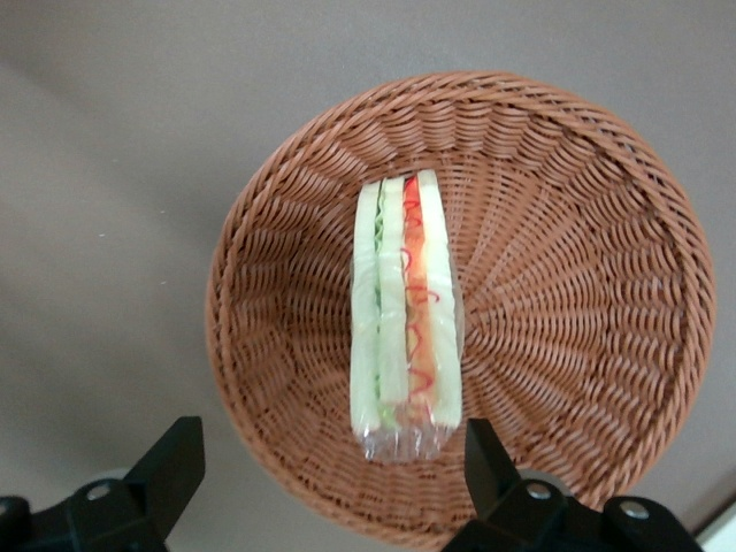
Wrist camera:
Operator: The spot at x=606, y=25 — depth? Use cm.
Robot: Looks like 27.1 centimeters.
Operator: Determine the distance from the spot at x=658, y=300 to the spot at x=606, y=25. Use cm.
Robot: They're about 17.0 centimeters apart.
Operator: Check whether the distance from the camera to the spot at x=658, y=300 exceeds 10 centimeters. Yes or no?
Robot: Yes.
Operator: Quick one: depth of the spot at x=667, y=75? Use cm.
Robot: Roughly 27.5 centimeters from the viewpoint.
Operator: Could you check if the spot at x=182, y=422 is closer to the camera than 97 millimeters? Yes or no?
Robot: No.
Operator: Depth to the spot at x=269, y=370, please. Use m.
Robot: Maybe 0.298 meters.
